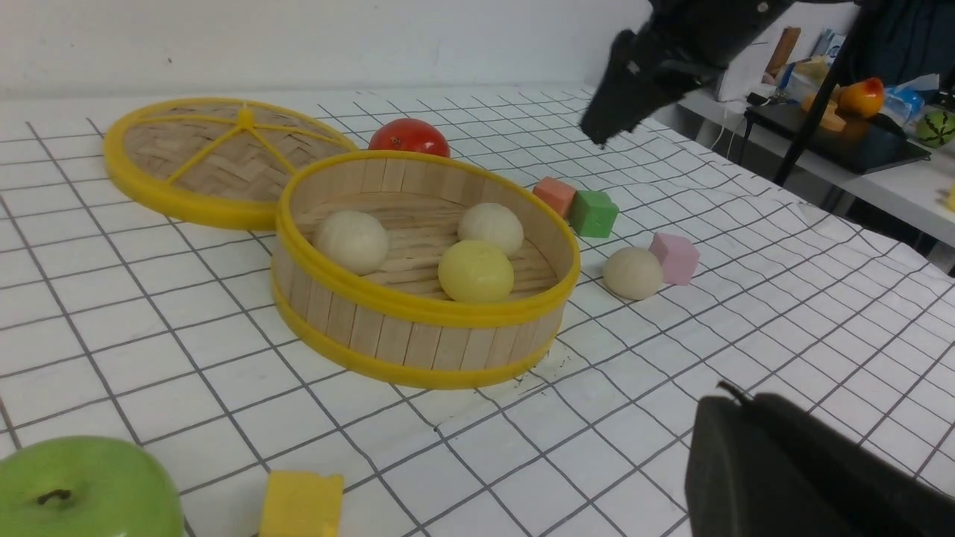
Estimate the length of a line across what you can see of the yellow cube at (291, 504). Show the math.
Real span ≈ 3.3 cm
Opposite edges: (264, 503), (340, 507)
Span in the image = sqrt((340 - 264)^2 + (507 - 503)^2) = 76 px
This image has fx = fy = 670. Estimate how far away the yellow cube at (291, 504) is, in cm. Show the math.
Distance = focal length * real span / span in the image = 670 * 3.3 / 76 = 29.1 cm
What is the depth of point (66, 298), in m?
0.420
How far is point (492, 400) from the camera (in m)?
0.443
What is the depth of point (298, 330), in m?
0.444
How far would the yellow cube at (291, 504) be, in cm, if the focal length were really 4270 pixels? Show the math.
Distance = focal length * real span / span in the image = 4270 * 3.3 / 76 = 185.4 cm
